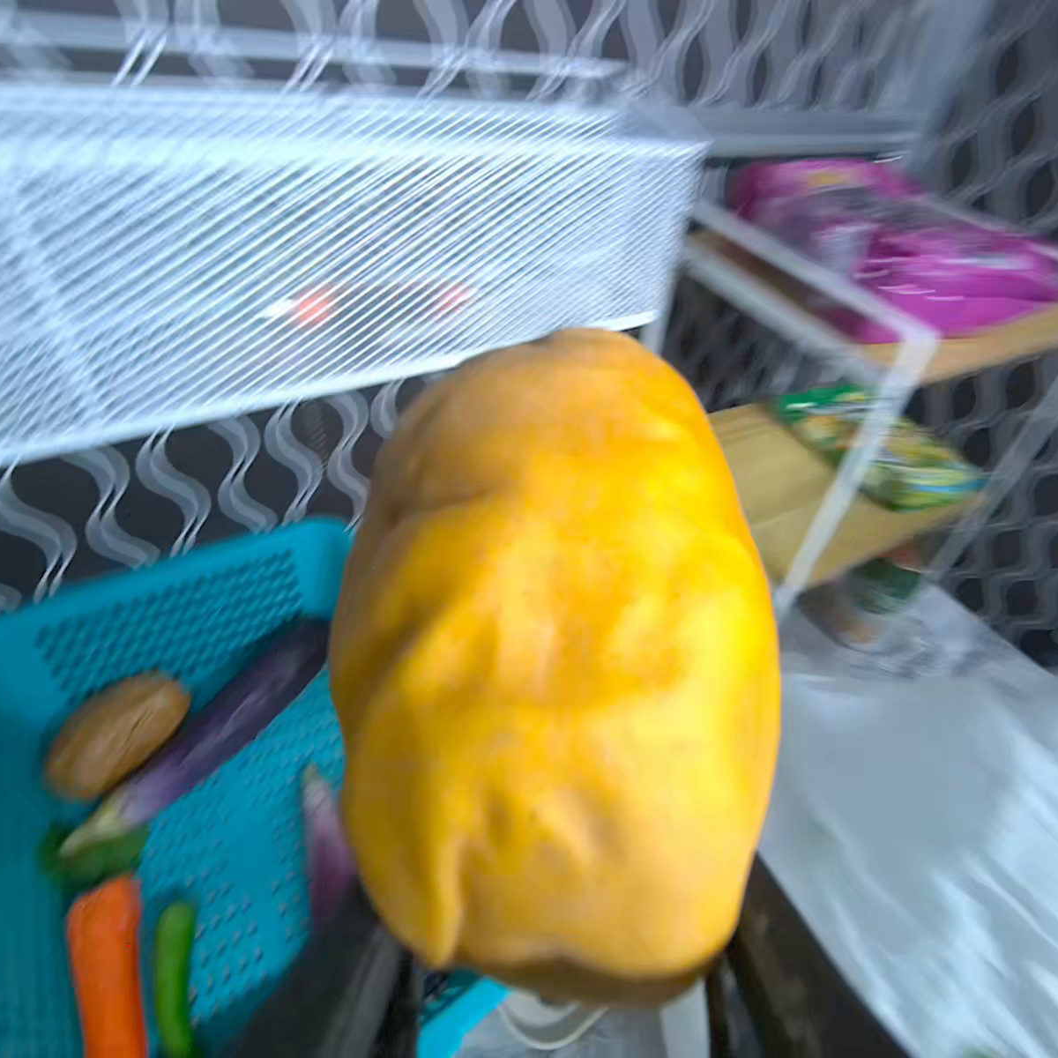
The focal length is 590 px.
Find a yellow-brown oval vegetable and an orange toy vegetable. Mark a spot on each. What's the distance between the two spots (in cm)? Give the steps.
Yellow-brown oval vegetable: pixel (555, 681), depth: about 6.1 cm
Orange toy vegetable: pixel (102, 923), depth: about 34.1 cm
Offset across the image: about 34.1 cm
Depth offset = 34.1 - 6.1 = 28.0 cm
Total distance = sqrt(offset across the image^2 + depth offset^2) = sqrt(34.1^2 + 28.0^2) = 44.1 cm
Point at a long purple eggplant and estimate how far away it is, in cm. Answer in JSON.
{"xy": [267, 685], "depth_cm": 45.4}
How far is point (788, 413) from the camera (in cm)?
60.0
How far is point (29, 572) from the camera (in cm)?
40.1
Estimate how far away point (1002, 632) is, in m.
0.71
